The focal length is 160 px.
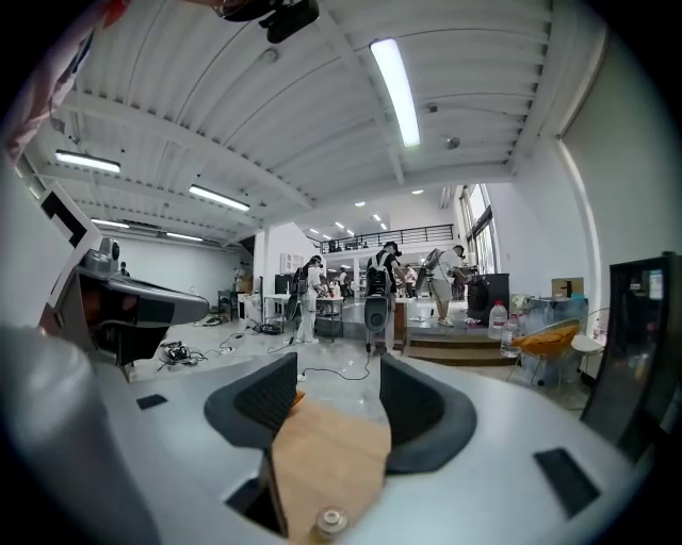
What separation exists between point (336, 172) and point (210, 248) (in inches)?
195.73

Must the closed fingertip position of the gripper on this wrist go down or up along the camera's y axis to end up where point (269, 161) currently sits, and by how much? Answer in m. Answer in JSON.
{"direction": "up", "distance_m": 1.653}

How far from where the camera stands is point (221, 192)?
2.360 meters

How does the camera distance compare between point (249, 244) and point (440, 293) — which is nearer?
point (440, 293)

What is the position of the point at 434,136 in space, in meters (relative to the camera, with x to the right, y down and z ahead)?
(1.126, -1.675, 1.432)

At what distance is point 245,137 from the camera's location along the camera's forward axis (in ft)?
4.571

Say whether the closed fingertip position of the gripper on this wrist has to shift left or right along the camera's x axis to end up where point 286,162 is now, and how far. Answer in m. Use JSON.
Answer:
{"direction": "left", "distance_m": 0.785}

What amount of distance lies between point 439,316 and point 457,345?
0.706m

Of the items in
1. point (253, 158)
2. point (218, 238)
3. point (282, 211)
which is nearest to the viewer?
point (253, 158)

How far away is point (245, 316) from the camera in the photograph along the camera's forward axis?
3.293 m

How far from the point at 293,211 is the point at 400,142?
2.440 metres

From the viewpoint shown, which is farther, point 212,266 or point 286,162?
point 212,266

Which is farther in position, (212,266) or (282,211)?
(212,266)

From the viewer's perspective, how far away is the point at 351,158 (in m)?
1.939

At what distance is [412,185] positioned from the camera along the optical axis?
222.4 centimetres

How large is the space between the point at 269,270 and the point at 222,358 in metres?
2.446

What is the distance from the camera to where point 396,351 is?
75.04 inches

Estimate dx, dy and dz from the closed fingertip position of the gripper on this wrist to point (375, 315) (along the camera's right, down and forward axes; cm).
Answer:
(40.5, 43.5, 172.0)

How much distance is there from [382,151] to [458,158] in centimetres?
116.7

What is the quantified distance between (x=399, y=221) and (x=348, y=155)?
135.48 inches

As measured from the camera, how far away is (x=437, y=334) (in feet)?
6.468

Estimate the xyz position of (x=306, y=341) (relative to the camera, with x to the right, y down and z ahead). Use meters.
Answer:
(-0.569, 1.084, 2.446)

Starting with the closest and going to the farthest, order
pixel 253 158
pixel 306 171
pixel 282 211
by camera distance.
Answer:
pixel 253 158 → pixel 306 171 → pixel 282 211

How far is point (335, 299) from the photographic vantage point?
2558 mm

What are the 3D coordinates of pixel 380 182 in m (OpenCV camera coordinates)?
(0.663, -1.550, 2.455)

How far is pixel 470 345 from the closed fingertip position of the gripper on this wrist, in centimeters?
235.3

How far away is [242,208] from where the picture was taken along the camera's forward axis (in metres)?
2.534
